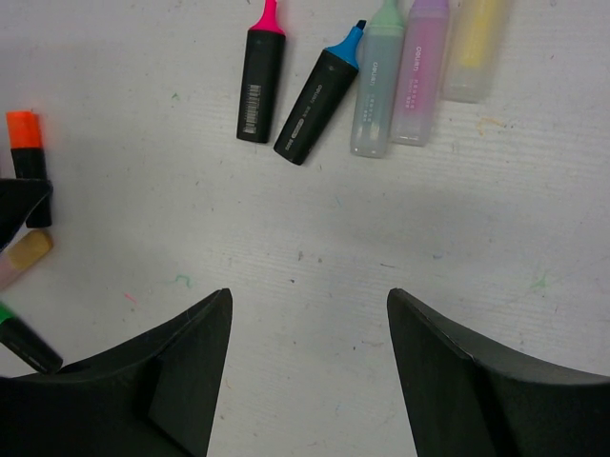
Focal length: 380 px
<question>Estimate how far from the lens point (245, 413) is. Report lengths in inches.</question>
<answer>About 12.1 inches</answer>
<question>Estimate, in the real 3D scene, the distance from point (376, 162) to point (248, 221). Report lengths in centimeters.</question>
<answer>About 10.5 centimeters</answer>
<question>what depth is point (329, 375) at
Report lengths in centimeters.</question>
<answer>About 28.0 centimeters</answer>
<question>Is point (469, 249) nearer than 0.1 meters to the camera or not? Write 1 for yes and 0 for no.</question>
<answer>0</answer>
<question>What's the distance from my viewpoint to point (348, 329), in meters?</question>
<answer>About 0.271 meters</answer>
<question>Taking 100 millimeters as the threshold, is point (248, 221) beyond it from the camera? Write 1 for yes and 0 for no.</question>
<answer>1</answer>
